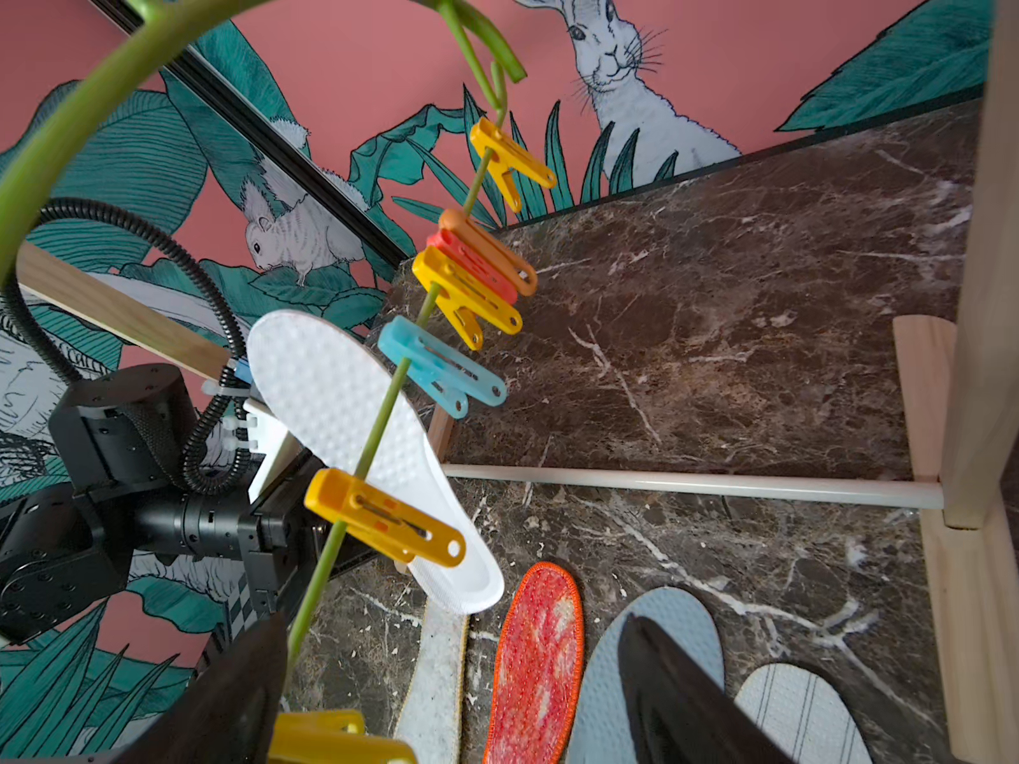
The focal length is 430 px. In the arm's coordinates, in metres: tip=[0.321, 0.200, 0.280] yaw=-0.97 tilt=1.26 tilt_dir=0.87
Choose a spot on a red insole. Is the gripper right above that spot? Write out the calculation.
Red insole: pixel (536, 688)
Spot straight below the gripper: (745, 728)
Offset right in the picture: about -0.134 m
Offset up in the picture: about 0.029 m
Picture right, in the arm's axes = (cos(yaw), sin(yaw)) = (cos(-0.97), sin(-0.97)) = (0.565, -0.825)
Picture up, in the arm's axes = (-sin(yaw), cos(yaw)) = (0.825, 0.565)
Move = offset right * picture right + offset up * picture up = -0.134 * (0.565, -0.825) + 0.029 * (0.825, 0.565) = (-0.052, 0.127) m
Target = tip + move = (0.321, 0.200) + (-0.052, 0.127) = (0.269, 0.327) m
Distance to move = sqrt((-0.052)^2 + 0.127^2) = 0.137 m
Lined up (within 0.02 m)? 0.137 >= 0.02, so no
